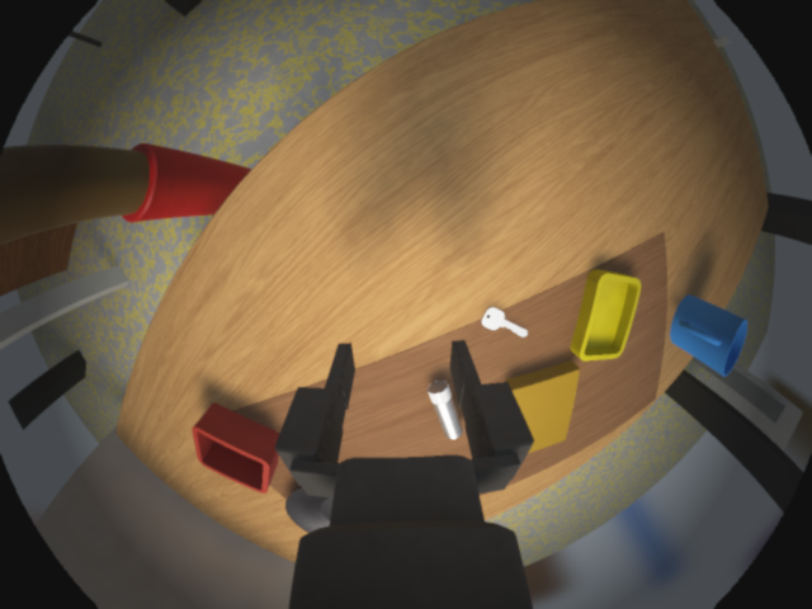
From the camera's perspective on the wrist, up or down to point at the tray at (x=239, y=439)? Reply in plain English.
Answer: Camera frame says down.
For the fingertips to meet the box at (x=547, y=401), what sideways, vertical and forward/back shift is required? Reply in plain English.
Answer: The move is 16.1 centimetres right, 10.6 centimetres down and 4.2 centimetres forward.
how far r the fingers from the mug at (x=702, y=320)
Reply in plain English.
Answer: It's 41.3 centimetres.
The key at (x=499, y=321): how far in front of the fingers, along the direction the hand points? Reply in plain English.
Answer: Estimated 7.1 centimetres.
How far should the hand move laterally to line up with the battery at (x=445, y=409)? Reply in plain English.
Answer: 4.3 centimetres right, roughly.
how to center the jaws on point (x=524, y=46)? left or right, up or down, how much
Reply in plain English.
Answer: 12.3 centimetres right and 26.4 centimetres up.
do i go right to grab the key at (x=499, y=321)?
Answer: Yes
